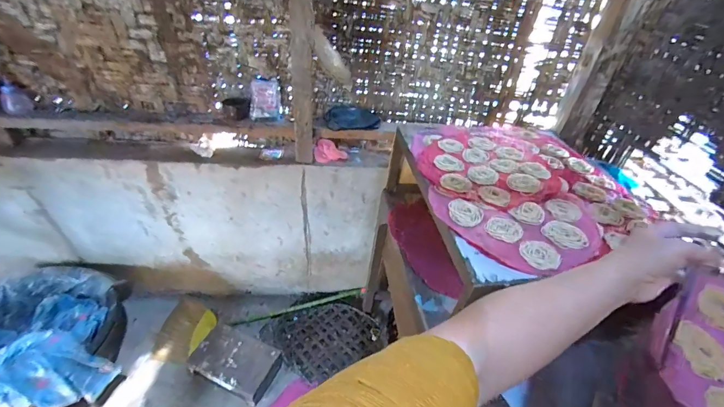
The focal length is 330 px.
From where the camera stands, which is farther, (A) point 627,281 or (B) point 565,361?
(B) point 565,361

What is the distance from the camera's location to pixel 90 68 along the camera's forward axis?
3.291ft

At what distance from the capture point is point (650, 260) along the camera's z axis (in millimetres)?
330

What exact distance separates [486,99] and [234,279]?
4.444ft

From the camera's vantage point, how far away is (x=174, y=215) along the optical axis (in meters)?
1.265

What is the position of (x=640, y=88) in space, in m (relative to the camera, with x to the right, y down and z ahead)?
(0.881, -0.365, 1.051)

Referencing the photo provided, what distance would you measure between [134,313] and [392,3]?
1654mm

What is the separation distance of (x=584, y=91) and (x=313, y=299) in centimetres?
143.8

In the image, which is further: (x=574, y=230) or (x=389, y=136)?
(x=389, y=136)

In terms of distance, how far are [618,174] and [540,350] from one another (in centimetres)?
112.8

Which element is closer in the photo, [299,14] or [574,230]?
[574,230]

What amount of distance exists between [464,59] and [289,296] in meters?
1.295

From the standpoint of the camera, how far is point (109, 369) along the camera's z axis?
112.3 centimetres

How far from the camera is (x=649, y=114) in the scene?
103.6 cm

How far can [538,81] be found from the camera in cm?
123.2

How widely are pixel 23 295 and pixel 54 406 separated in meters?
0.560

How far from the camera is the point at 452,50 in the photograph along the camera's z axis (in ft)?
3.843

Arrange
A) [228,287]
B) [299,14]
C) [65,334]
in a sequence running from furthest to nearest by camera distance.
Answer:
[228,287]
[65,334]
[299,14]

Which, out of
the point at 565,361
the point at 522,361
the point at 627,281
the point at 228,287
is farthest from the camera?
the point at 228,287

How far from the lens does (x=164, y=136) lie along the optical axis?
1222 millimetres

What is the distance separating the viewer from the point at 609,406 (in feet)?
1.950

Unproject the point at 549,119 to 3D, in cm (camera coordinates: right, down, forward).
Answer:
(75.1, -33.8, 132.7)

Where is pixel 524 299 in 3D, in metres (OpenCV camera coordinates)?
(0.152, 0.090, 0.309)
